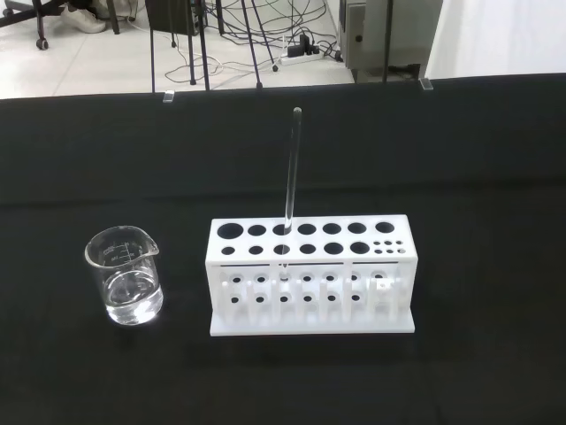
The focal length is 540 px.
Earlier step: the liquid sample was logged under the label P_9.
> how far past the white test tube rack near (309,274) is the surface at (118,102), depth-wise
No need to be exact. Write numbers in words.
Forty-four centimetres.
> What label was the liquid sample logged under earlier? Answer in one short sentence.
The liquid sample was logged under the label P_9.
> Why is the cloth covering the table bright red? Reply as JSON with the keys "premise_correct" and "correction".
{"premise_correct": false, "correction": "The cloth covering the table is black, not bright red."}
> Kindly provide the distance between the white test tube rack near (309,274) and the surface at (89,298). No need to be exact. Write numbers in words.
Twenty-eight centimetres.
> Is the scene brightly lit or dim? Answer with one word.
Bright
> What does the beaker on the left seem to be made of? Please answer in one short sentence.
It seems to be made of clear glass.
